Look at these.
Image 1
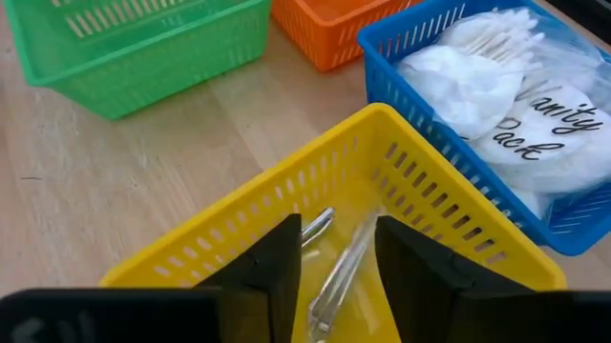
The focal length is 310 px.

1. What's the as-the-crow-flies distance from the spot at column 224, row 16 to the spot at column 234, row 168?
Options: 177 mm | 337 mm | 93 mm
93 mm
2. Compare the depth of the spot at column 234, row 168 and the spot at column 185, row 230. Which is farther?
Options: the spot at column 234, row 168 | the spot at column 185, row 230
the spot at column 234, row 168
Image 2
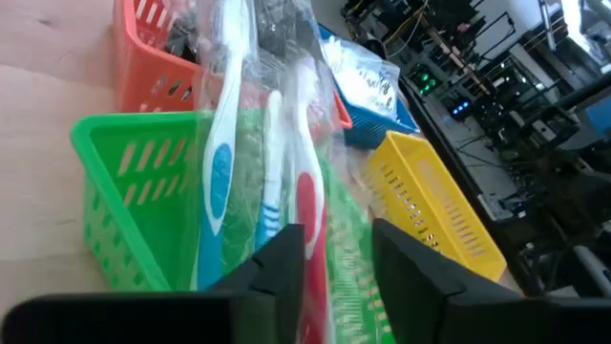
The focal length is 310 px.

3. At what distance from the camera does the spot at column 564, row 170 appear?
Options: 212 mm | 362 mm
362 mm
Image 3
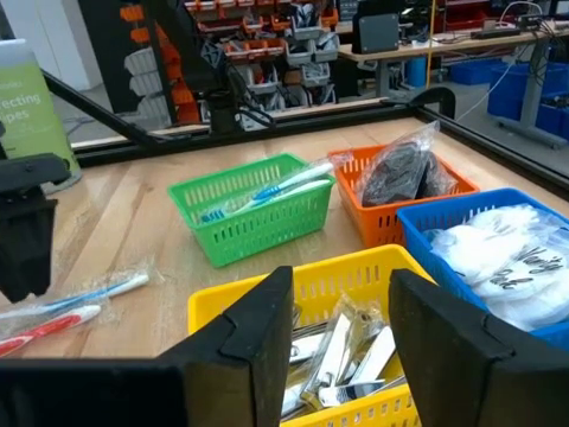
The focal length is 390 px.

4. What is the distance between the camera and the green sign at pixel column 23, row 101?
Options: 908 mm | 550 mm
550 mm
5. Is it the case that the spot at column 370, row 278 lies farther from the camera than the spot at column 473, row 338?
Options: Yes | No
Yes
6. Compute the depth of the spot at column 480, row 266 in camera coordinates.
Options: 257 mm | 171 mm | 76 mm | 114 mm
257 mm
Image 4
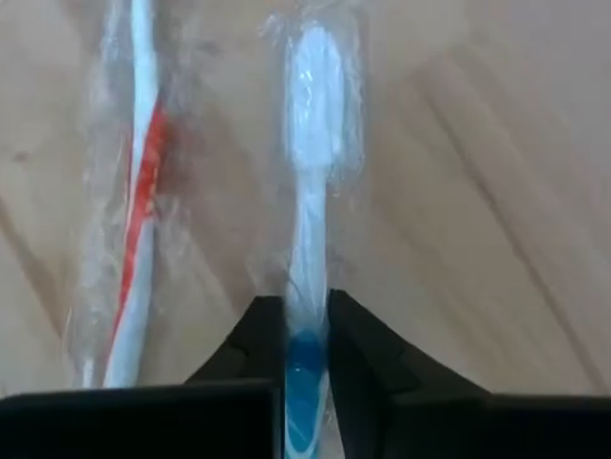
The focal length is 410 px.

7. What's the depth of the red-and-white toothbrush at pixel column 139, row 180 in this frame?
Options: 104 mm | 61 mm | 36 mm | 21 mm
104 mm
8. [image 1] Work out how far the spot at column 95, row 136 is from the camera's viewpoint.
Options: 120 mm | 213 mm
213 mm
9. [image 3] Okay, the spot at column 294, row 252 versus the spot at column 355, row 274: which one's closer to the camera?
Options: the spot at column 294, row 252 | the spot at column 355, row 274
the spot at column 355, row 274
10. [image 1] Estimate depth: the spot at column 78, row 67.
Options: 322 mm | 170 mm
170 mm
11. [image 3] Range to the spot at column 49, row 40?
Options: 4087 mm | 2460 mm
4087 mm
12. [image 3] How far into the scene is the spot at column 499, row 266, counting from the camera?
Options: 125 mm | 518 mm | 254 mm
254 mm
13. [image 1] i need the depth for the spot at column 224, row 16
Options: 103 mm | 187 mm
187 mm
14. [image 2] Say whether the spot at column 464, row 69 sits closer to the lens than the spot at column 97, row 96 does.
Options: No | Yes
No
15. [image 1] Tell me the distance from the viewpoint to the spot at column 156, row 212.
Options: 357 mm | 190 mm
190 mm
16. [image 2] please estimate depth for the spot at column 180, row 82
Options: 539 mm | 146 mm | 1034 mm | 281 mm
146 mm
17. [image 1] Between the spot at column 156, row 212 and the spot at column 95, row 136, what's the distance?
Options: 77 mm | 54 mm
77 mm
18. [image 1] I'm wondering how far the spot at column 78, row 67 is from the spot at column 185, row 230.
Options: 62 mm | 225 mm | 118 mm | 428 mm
118 mm
